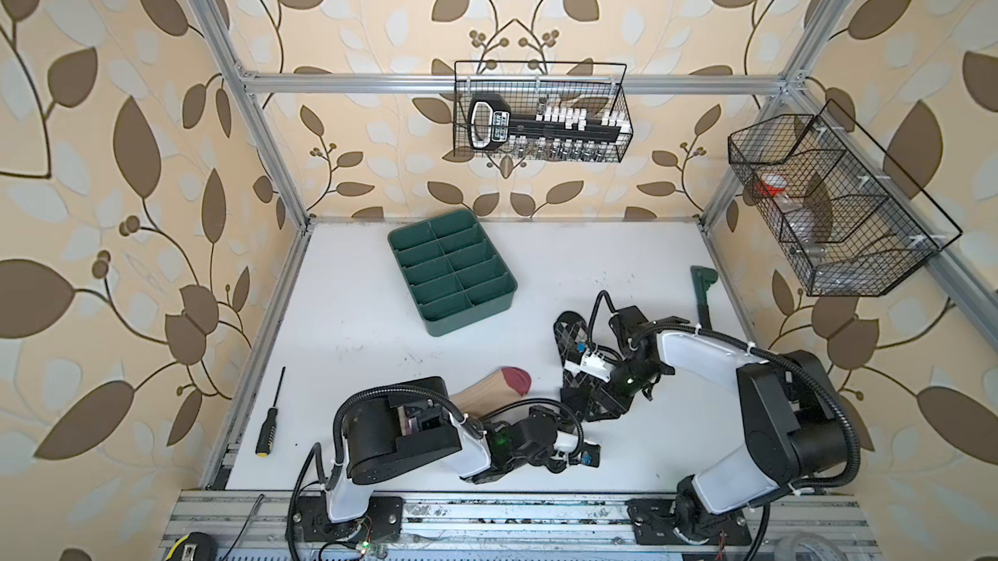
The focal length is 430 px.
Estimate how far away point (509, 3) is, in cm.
82.5
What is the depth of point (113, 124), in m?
0.64
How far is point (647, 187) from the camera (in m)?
1.17
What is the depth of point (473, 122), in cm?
87.0
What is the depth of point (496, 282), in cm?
101.9
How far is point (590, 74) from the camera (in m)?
0.93
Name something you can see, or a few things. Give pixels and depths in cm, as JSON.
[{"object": "green compartment tray", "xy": [456, 271], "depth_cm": 102.8}, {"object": "black yellow screwdriver", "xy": [267, 433], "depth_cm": 83.3}, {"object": "black yellow tape measure", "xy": [188, 560], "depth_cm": 68.8}, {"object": "beige maroon striped sock", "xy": [503, 386], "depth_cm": 90.1}, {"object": "green handled tool", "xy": [703, 277], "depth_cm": 107.1}, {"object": "red capped jar", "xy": [772, 184], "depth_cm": 82.1}]
